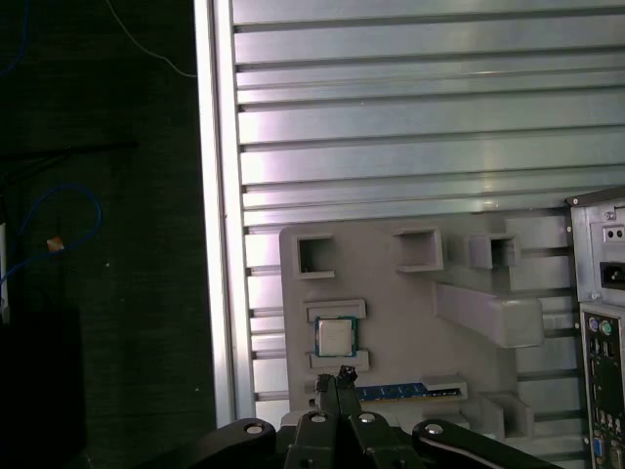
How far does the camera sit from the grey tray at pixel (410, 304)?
The image puts the grey tray at pixel (410, 304) at a depth of 368 mm.

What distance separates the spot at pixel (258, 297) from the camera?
In this image, the depth of the spot at pixel (258, 297) is roughly 374 mm.

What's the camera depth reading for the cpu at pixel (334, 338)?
Along the camera's viewing axis, the cpu at pixel (334, 338) is 353 mm out.

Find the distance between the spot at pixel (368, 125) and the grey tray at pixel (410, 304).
Measured in 3D, the distance from the spot at pixel (368, 125) to the grey tray at pixel (410, 304) is 178 mm.

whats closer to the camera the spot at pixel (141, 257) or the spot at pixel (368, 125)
Between the spot at pixel (368, 125) and the spot at pixel (141, 257), the nearer to the camera turns out to be the spot at pixel (368, 125).

